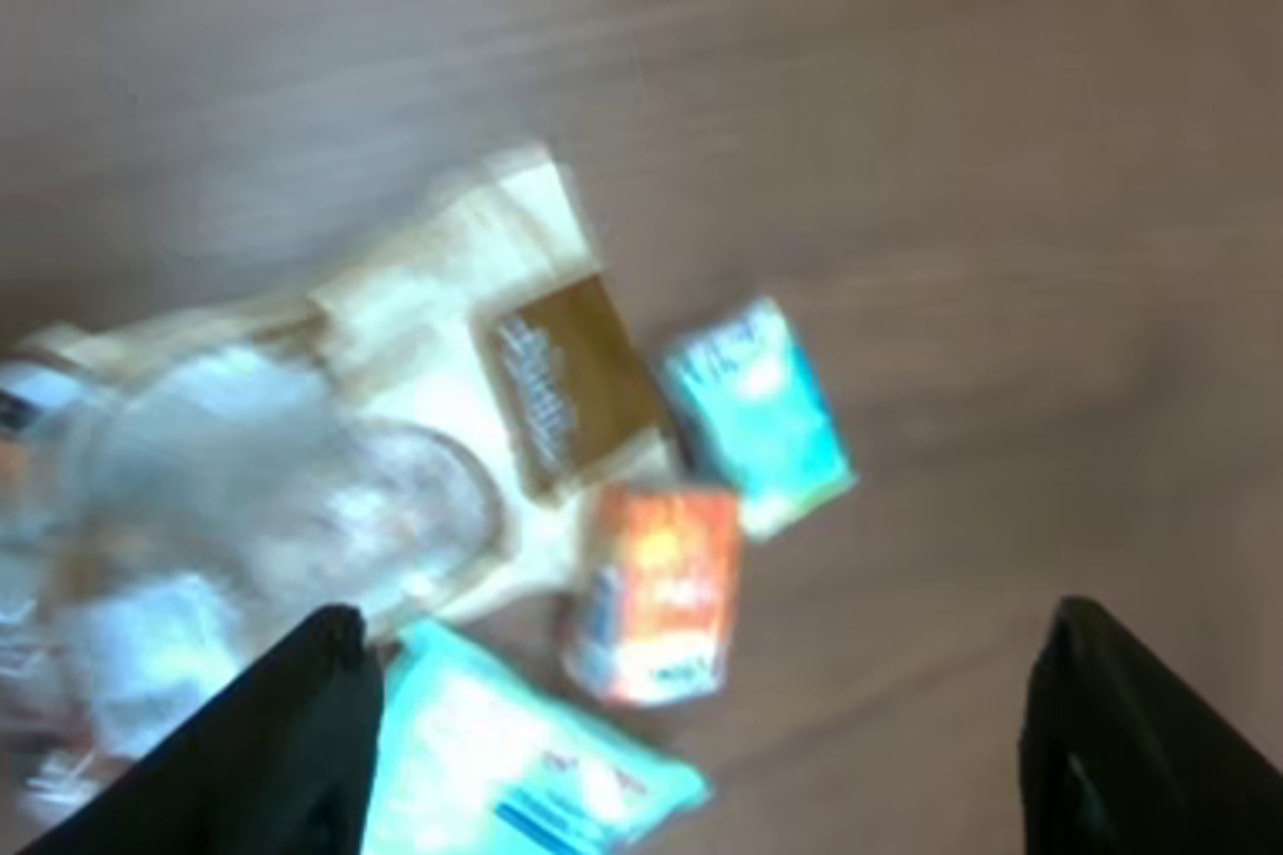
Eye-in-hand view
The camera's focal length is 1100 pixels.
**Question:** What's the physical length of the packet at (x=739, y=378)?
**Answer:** Approximately 79mm.

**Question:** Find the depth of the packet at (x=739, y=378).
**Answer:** Approximately 390mm.

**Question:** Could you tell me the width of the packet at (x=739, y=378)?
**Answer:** Approximately 51mm.

